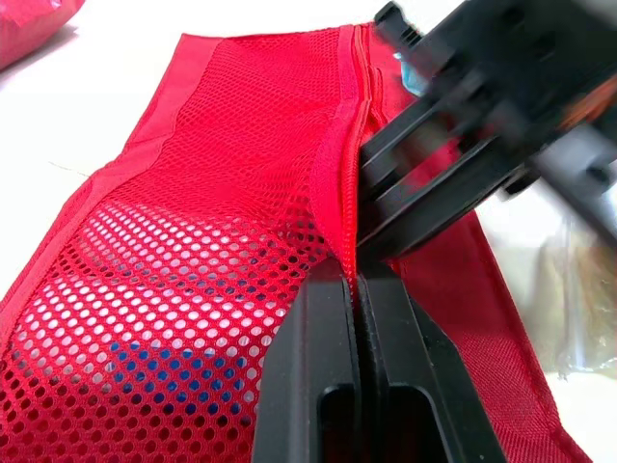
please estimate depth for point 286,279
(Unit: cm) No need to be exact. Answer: 11
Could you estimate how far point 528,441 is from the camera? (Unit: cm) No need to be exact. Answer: 10
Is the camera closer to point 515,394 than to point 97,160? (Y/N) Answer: Y
